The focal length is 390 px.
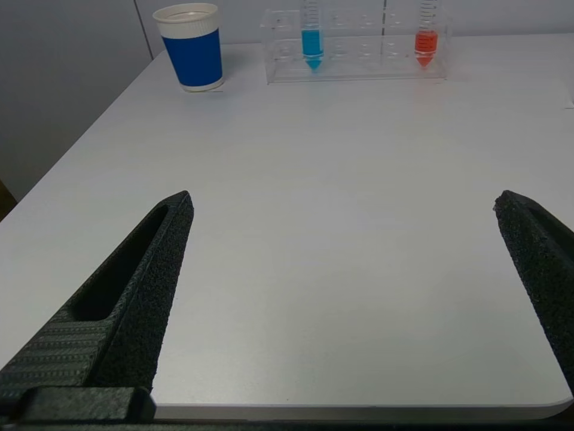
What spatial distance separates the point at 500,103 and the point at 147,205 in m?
0.402

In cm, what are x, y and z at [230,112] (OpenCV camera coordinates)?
(-6.7, -12.4, 47.0)

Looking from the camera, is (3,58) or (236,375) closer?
(236,375)

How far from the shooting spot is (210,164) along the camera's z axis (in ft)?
1.263

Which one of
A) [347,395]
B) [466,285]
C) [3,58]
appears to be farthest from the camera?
[3,58]

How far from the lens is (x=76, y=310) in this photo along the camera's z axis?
79 millimetres

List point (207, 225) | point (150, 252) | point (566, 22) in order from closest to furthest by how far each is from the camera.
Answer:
point (150, 252) → point (207, 225) → point (566, 22)

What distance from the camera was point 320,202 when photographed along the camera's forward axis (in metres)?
0.326

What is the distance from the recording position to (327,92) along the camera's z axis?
0.491 m

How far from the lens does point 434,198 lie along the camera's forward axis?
316 mm

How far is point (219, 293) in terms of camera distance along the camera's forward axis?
26.4 centimetres

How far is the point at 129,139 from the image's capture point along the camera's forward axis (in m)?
0.440

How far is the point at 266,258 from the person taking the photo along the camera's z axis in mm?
283

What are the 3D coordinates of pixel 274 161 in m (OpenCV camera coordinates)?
(-0.011, -0.052, 0.379)

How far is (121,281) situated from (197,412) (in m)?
0.155

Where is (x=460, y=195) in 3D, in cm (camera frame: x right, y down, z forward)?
(14.7, -1.7, 31.6)

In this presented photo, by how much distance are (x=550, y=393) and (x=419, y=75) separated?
423 mm

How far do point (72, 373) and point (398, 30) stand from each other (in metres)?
0.698

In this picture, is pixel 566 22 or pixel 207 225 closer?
pixel 207 225

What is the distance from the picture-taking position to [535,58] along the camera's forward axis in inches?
20.77

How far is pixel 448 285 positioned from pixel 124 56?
0.697 meters

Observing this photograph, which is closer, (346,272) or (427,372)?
(427,372)

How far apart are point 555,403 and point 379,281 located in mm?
115
